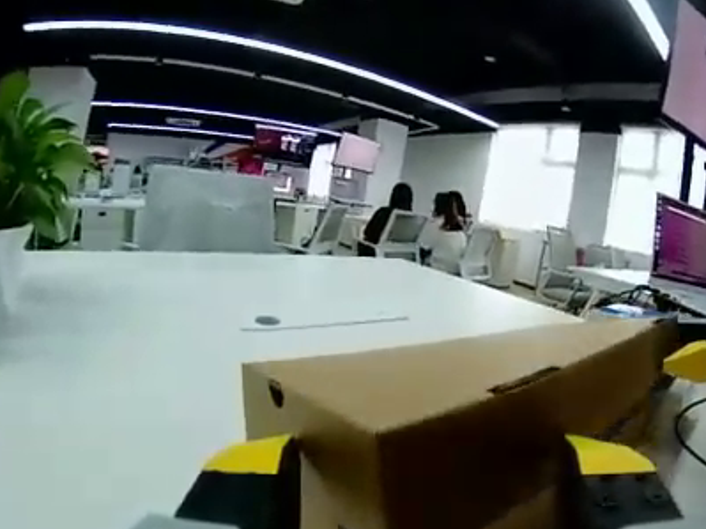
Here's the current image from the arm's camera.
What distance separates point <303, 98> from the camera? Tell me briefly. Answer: In camera coordinates, point <303, 98> has a depth of 5.612 m.
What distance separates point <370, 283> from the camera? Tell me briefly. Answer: In camera coordinates, point <370, 283> has a depth of 0.883 m.
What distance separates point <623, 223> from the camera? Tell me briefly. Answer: In camera coordinates, point <623, 223> has a depth of 3.757 m.
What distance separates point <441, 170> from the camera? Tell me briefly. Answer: In camera coordinates, point <441, 170> has a depth of 5.821 m.
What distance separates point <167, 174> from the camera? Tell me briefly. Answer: In camera coordinates, point <167, 174> has a depth of 1.066 m.
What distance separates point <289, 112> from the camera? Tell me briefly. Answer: In camera coordinates, point <289, 112> has a depth of 6.003 m.
